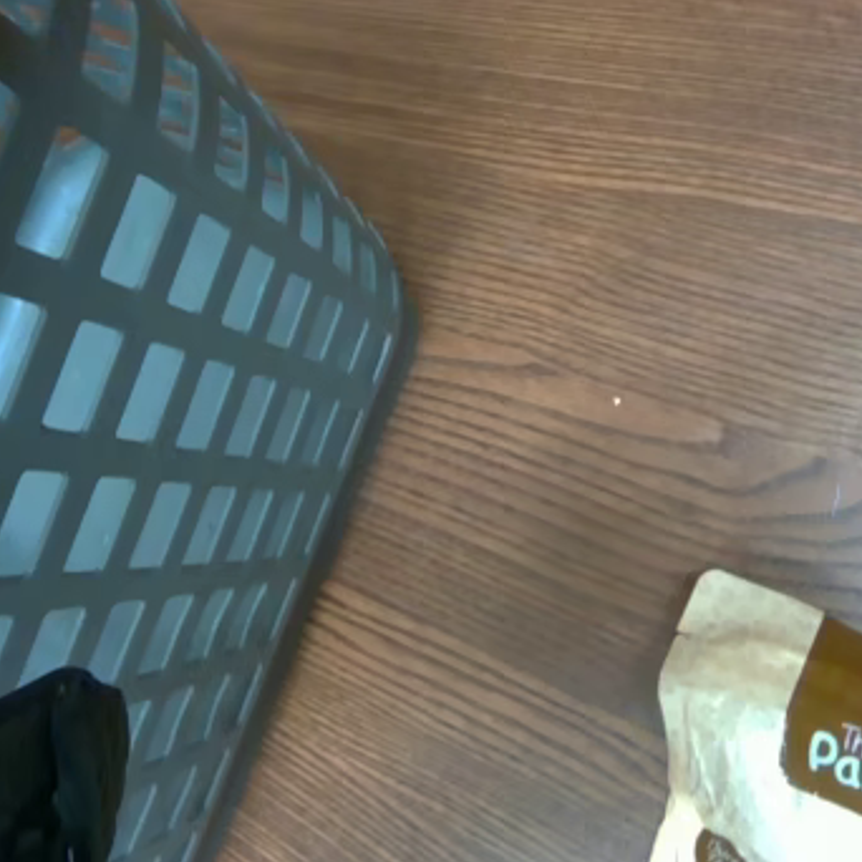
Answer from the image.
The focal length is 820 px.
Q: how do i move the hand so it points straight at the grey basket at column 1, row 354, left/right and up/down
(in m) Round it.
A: 0.10m to the left and 0.01m up
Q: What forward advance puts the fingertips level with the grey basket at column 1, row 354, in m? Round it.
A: 0.08m
